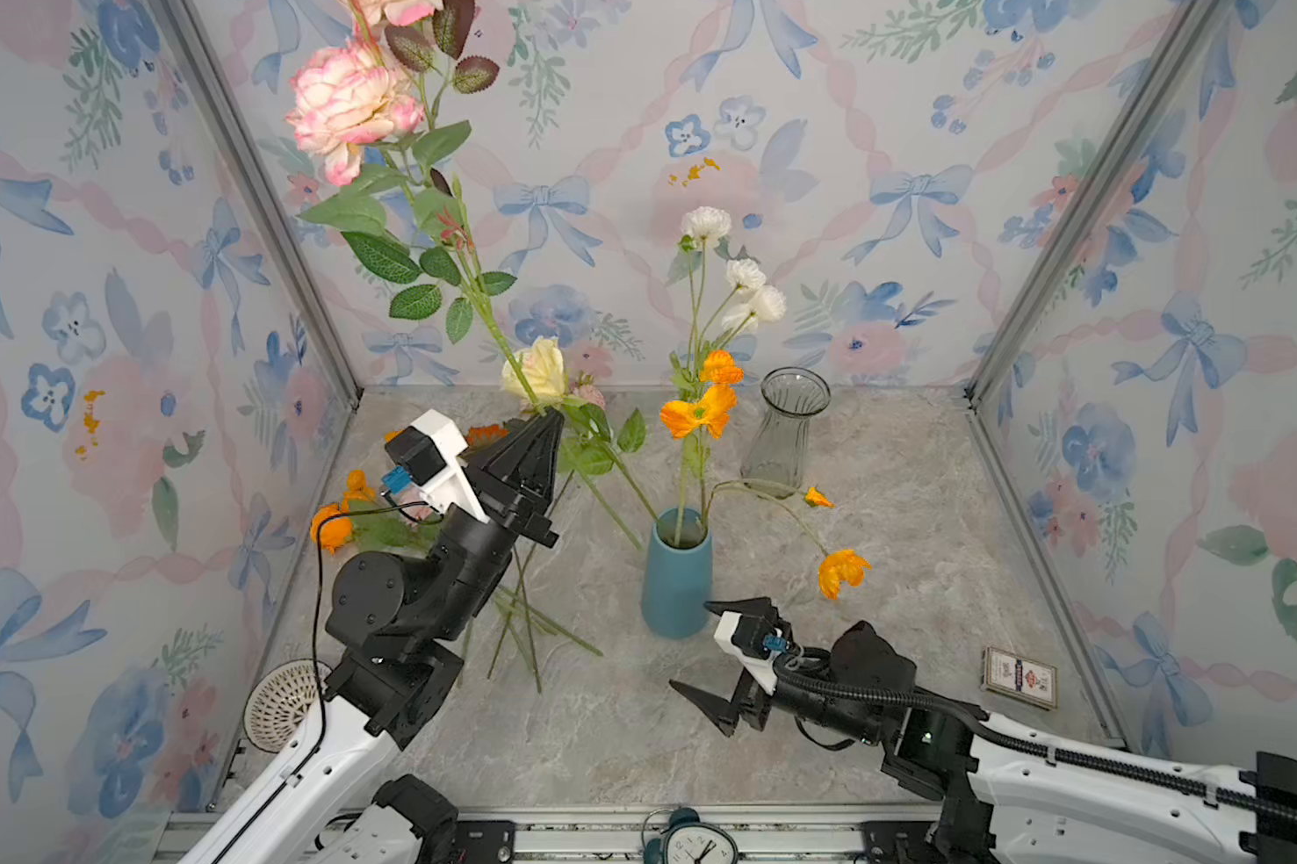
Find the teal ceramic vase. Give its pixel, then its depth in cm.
(677, 585), 90.1 cm
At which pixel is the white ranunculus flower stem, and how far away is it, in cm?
(745, 298), 76.9 cm
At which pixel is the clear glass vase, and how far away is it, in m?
(774, 461), 1.114 m
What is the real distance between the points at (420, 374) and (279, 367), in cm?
25.9
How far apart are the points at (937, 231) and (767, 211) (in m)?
0.271
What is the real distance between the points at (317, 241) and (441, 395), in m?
0.330
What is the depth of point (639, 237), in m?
1.030
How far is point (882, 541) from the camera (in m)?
1.034
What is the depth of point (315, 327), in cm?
110.3
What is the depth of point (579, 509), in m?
1.069
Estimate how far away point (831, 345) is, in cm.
119.5
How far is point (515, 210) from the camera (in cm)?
99.6
